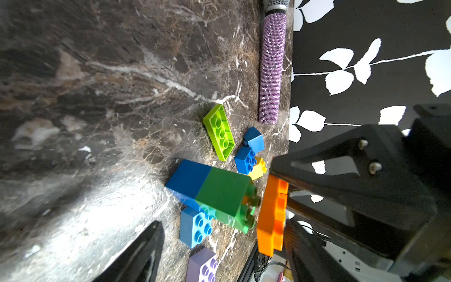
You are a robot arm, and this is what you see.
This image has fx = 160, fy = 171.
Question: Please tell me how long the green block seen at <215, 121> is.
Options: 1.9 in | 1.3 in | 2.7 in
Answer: 2.7 in

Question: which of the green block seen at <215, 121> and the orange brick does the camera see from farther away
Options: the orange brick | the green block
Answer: the green block

